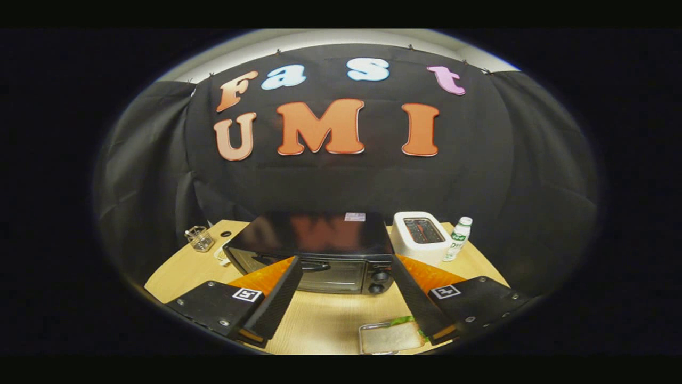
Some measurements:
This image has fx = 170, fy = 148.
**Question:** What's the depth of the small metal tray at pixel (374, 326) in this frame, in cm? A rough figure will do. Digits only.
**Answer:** 27

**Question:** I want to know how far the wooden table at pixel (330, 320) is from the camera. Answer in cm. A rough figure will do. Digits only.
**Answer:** 29

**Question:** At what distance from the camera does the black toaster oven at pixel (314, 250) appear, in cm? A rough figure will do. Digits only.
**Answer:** 29

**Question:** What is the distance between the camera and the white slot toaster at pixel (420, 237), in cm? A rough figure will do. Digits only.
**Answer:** 38

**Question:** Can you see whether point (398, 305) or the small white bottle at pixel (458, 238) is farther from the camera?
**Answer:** small white bottle at pixel (458, 238)

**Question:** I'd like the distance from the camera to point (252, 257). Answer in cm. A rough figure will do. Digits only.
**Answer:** 28

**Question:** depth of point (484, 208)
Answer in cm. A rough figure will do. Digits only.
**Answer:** 71

